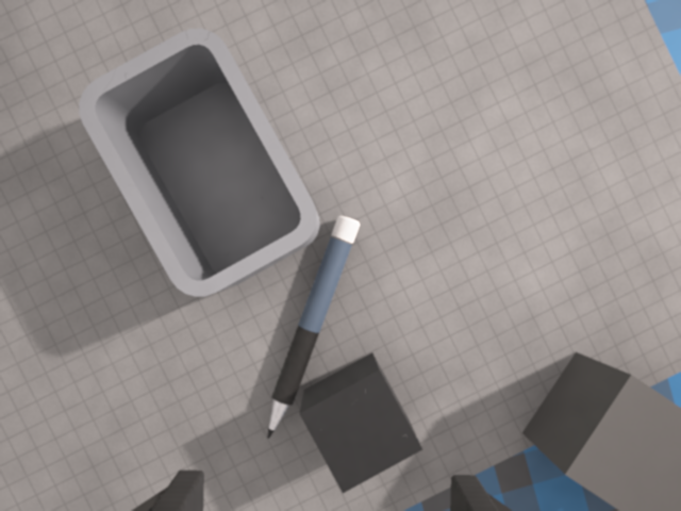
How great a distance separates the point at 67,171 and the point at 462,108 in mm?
214

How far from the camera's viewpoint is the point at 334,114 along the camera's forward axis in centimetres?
28.3

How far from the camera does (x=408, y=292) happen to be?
11.19 inches

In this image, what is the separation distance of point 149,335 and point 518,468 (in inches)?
8.36

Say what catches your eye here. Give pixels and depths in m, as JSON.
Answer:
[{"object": "block", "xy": [358, 423], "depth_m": 0.242}, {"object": "cube", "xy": [612, 435], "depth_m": 0.233}, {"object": "marker", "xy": [312, 318], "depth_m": 0.271}, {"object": "bin", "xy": [199, 163], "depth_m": 0.279}]

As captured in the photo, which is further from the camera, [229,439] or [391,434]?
[229,439]

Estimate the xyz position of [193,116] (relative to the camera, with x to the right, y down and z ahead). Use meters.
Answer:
(-0.078, -0.073, 0.278)

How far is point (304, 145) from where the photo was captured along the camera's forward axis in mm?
283

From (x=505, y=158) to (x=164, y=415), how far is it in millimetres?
230

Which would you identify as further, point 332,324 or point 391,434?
point 332,324

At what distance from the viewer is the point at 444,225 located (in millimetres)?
284

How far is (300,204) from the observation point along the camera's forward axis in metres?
0.228

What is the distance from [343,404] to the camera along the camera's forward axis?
242mm

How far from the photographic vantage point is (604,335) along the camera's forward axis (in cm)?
28.6

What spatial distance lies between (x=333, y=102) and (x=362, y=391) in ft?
0.494

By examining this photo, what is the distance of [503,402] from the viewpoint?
11.24 inches

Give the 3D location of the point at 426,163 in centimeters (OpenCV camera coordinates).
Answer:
(4.6, -5.0, 28.4)

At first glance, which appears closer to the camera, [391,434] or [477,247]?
[391,434]
